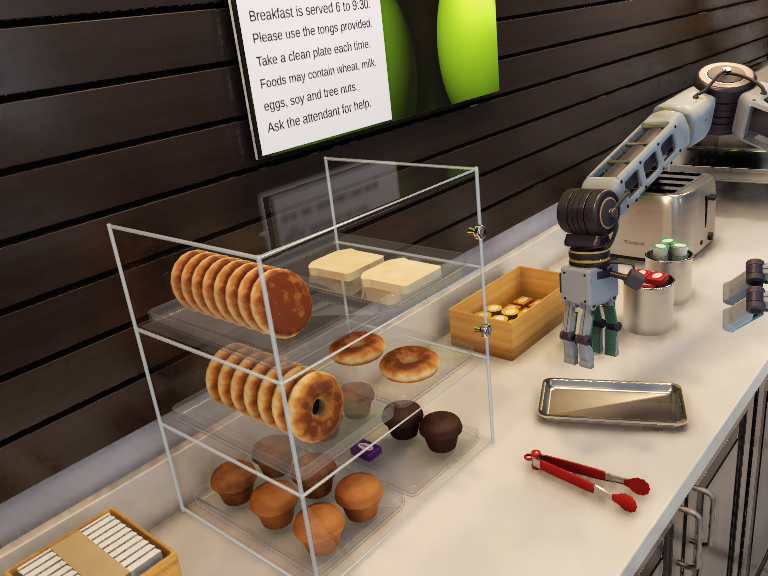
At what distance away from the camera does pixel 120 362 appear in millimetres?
1026

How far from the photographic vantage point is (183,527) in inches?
43.65

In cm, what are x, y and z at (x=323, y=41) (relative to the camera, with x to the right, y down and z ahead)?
(-10.1, -41.1, 118.2)

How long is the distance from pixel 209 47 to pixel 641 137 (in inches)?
29.10

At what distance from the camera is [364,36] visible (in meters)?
1.252

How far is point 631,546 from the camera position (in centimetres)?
97.0

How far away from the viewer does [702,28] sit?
2.567 metres

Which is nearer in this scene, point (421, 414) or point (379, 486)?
point (379, 486)

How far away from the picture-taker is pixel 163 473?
3.649ft

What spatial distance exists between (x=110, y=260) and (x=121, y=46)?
289 mm

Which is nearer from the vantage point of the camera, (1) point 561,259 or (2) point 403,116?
(2) point 403,116

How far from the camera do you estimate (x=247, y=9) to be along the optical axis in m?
1.059

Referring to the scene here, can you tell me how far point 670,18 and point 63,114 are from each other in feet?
6.910

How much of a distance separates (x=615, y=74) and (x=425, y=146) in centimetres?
92.2

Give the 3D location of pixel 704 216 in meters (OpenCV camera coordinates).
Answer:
(0.865, -0.193, 1.913)

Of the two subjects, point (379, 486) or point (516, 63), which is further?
point (516, 63)

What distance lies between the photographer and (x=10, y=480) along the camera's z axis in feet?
3.063

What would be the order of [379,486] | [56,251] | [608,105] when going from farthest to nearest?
[608,105]
[379,486]
[56,251]

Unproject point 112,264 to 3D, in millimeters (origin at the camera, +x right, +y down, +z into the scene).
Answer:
(-380, -33, 992)

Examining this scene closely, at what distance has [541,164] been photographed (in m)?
1.850

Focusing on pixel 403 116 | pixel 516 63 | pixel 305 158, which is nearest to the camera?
pixel 305 158

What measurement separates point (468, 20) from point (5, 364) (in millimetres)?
1091

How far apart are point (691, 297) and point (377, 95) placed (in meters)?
0.922
